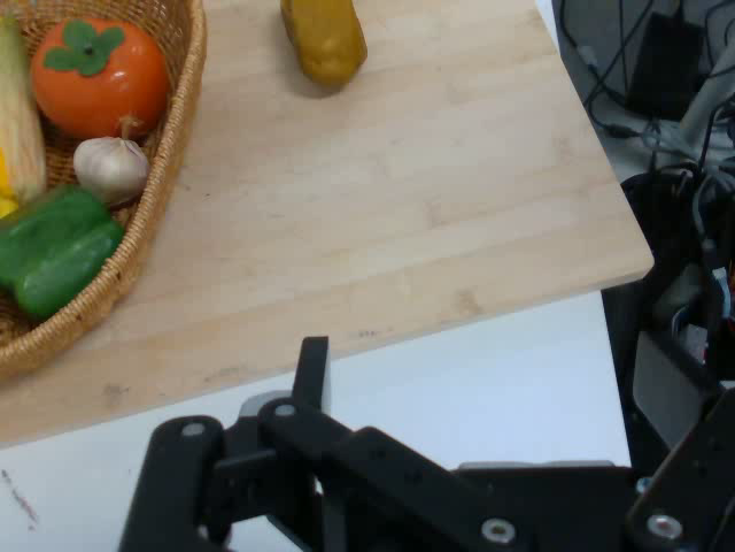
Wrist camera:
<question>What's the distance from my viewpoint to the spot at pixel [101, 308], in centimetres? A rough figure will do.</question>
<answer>Estimated at 43 cm.</answer>
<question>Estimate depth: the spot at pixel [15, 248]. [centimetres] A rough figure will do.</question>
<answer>41 cm.</answer>
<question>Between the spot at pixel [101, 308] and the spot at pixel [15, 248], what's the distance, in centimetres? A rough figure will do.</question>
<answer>The distance is about 6 cm.</answer>
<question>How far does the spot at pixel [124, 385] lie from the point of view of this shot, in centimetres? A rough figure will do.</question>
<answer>44 cm from the camera.</answer>
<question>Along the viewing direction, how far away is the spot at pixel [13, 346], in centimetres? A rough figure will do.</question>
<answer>39 cm.</answer>
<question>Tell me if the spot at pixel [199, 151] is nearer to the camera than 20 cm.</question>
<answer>no</answer>
